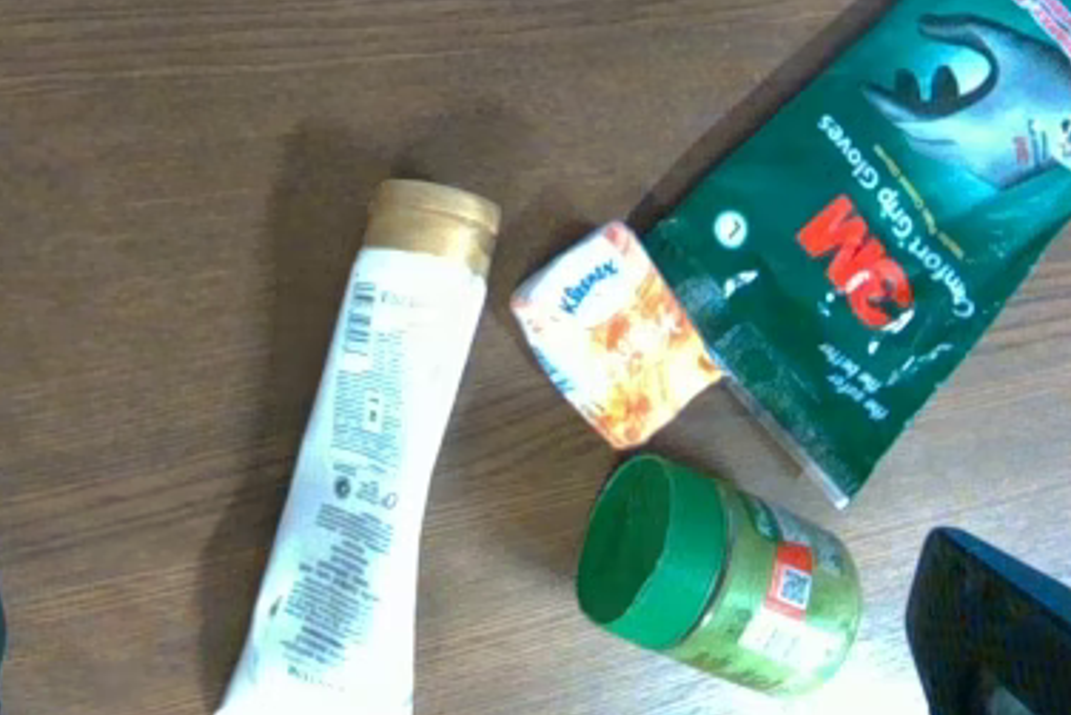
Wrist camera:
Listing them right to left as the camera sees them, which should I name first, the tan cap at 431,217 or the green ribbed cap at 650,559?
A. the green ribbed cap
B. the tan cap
A. the green ribbed cap

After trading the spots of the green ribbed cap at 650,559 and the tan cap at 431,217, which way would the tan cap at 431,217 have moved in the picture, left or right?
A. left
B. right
B. right

